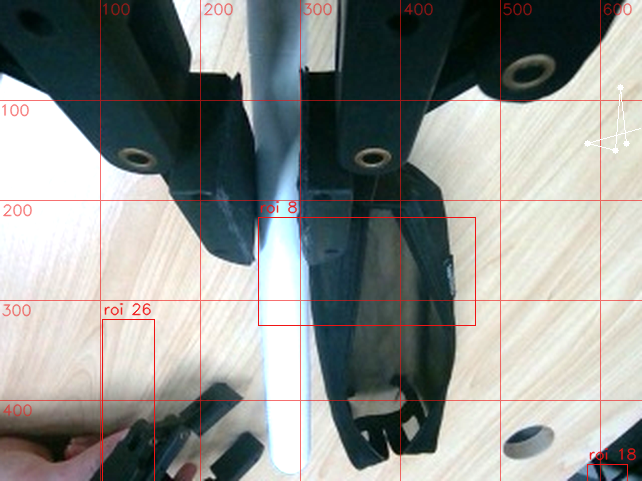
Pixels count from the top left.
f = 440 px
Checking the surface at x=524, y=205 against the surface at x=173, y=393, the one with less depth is the surface at x=524, y=205.
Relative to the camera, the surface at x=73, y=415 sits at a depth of 33.2 centimetres.
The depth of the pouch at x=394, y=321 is 31.6 centimetres.
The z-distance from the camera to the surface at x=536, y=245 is 29.7 centimetres.
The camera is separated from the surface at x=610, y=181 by 27.8 centimetres.
